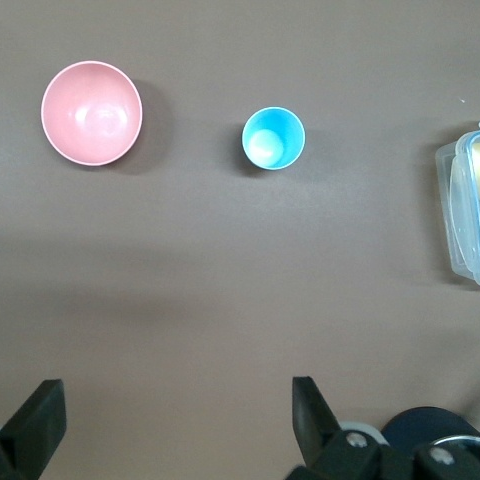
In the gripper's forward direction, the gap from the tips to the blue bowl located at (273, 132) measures 40.1 cm.
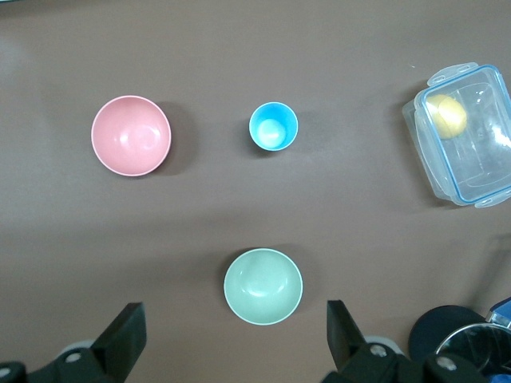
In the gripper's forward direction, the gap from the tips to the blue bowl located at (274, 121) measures 41.3 cm.
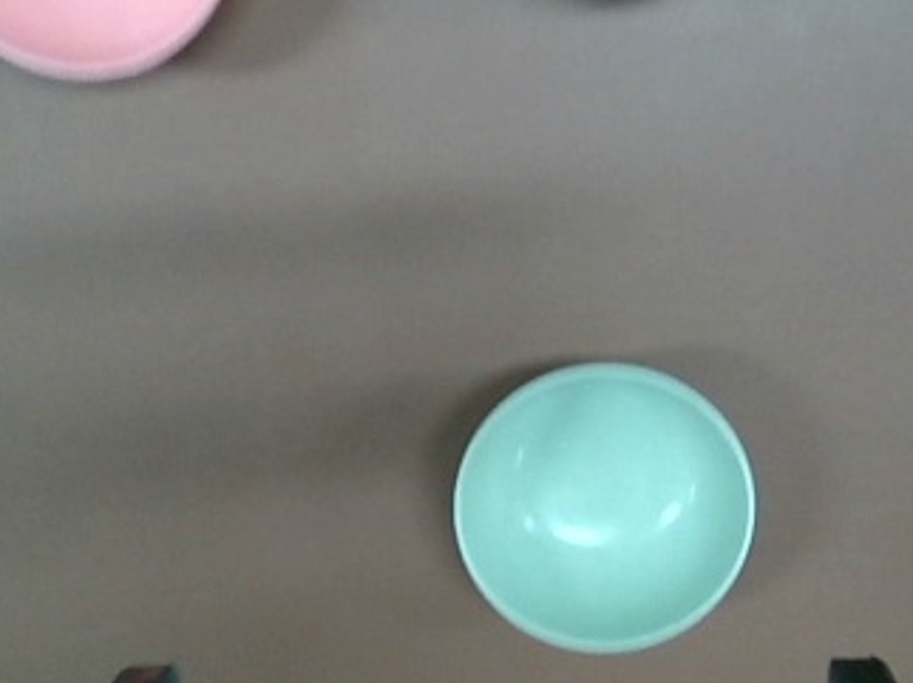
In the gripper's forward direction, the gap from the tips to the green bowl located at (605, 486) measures 37.1 cm.
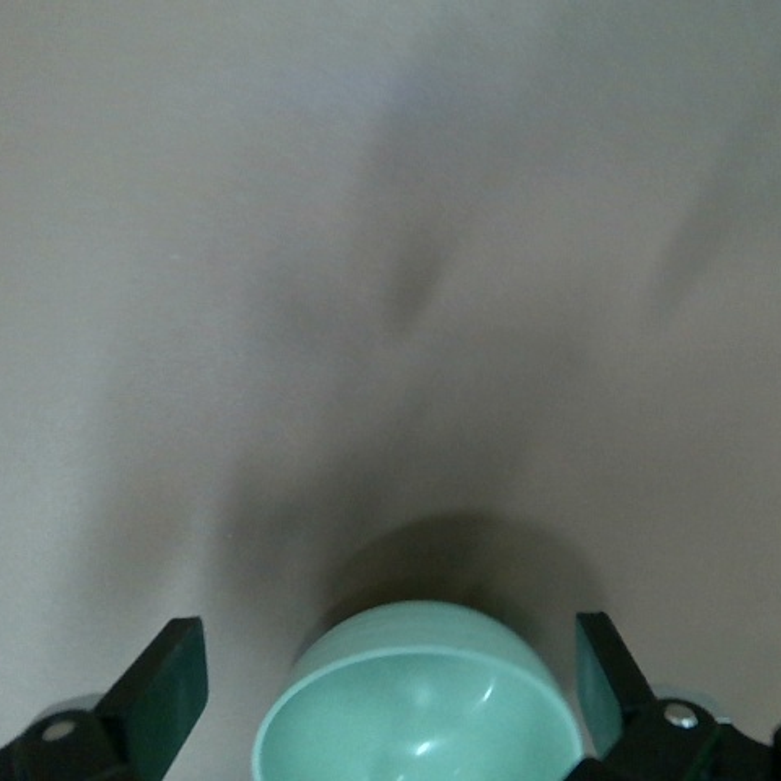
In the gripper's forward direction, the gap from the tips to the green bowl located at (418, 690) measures 12.7 cm.
